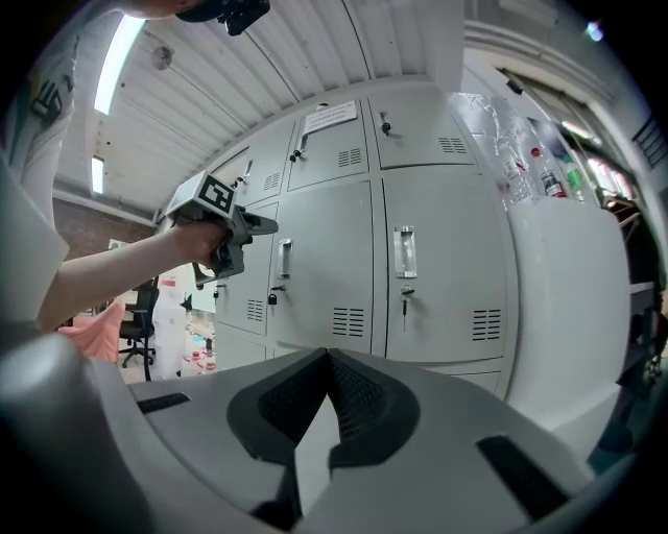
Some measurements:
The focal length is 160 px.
### Can you tell how far point column 371, row 267 is from the camera? (Unit: m) No need to be exact. Tell me briefly.
Maybe 0.33 m.

### Point to the locker bank. Not visible? Then just say 'NOT_FOUND'.
column 438, row 271

